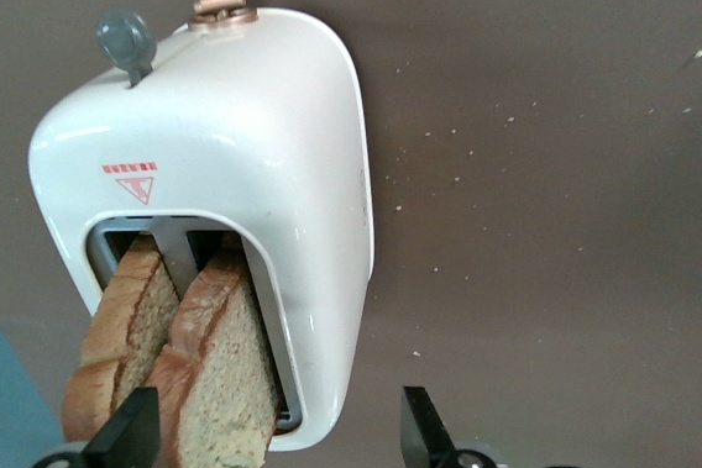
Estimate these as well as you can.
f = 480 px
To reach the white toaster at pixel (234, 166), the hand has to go left.
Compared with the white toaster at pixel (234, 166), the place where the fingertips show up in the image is lower.
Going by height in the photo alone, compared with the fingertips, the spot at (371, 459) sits lower.
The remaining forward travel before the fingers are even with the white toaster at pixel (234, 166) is 0.8in.
